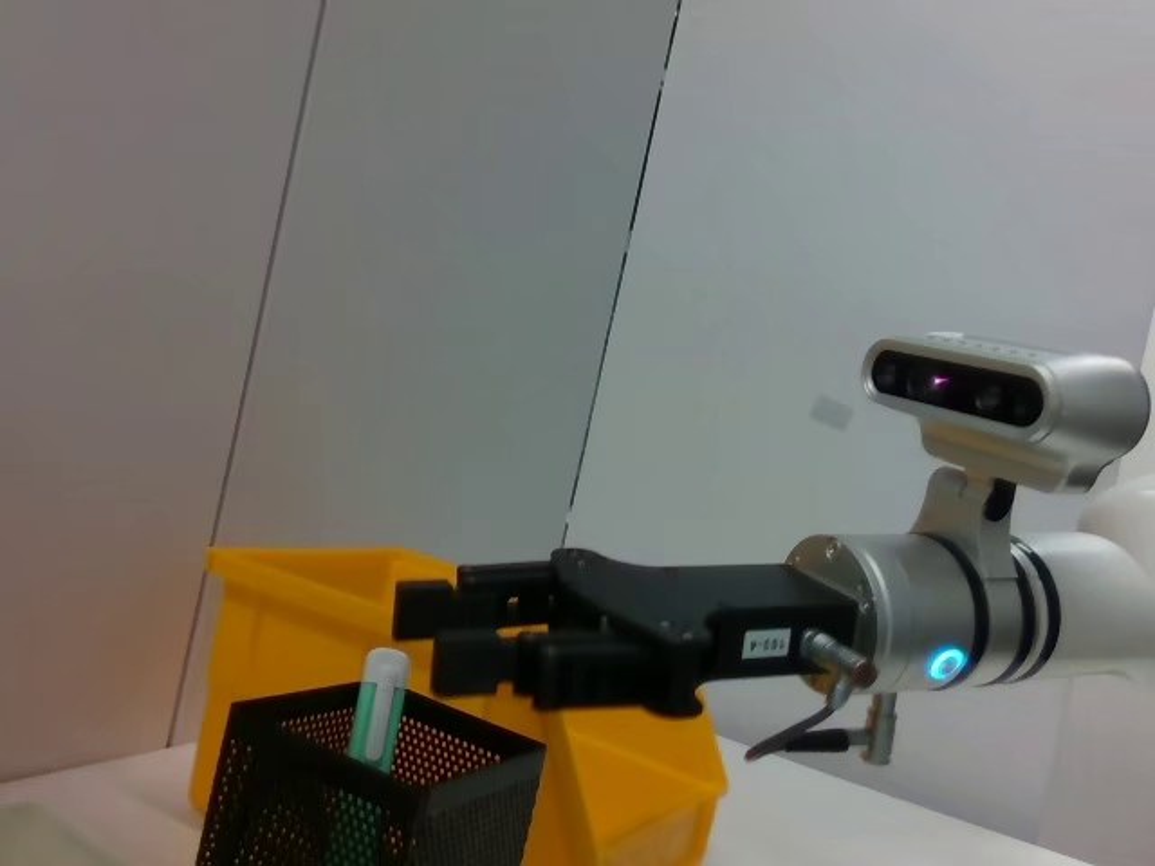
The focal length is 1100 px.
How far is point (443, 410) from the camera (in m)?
0.748
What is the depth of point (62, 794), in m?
0.495
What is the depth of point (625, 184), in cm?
92.7
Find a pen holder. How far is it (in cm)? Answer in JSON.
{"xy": [295, 801], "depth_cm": 31.0}
